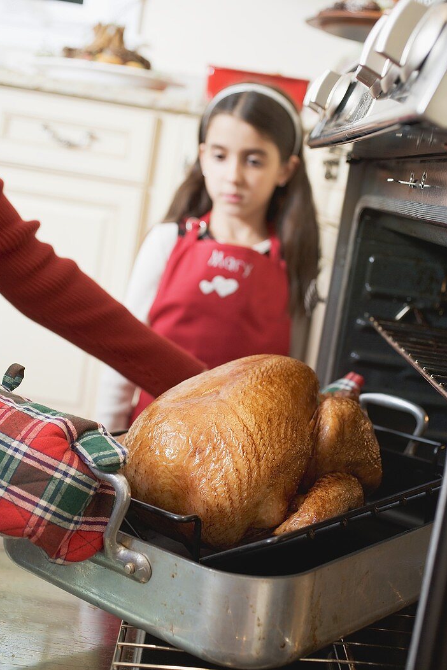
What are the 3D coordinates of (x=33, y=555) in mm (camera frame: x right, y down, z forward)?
(-166, 192, 679)

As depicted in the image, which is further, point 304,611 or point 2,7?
point 2,7

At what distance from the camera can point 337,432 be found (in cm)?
80

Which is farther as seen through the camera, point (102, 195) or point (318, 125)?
point (102, 195)

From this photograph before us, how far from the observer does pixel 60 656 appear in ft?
2.23

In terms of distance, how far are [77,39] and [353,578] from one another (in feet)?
9.28

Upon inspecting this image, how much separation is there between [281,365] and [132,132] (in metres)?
1.54

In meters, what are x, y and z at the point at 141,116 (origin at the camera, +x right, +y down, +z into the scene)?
(-0.23, -0.61, 2.19)

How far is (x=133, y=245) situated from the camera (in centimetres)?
226

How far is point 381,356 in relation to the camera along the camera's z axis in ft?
4.11

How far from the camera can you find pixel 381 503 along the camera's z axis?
67 cm

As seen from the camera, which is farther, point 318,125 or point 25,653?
point 318,125

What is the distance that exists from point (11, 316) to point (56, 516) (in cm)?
174

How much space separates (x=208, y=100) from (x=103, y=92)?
0.95 feet

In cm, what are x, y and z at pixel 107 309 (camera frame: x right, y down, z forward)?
(-16, -4, 111)

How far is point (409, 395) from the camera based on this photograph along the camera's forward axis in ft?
4.13

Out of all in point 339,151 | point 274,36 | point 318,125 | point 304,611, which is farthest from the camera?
point 274,36

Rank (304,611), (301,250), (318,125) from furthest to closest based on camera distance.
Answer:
(301,250)
(318,125)
(304,611)

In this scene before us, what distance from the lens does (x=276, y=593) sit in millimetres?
562

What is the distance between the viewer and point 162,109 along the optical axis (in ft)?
7.21

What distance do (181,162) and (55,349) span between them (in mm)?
650

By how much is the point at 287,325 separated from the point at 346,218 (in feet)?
1.85

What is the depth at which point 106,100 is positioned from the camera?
2163 millimetres
